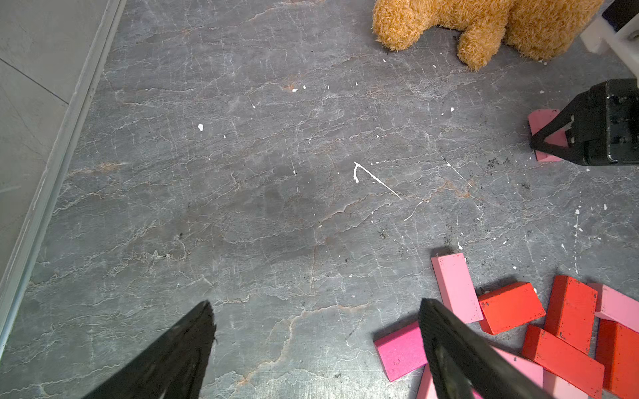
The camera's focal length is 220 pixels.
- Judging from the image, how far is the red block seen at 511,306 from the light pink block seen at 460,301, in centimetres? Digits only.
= 5.0
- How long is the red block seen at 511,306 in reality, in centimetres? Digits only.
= 5.9
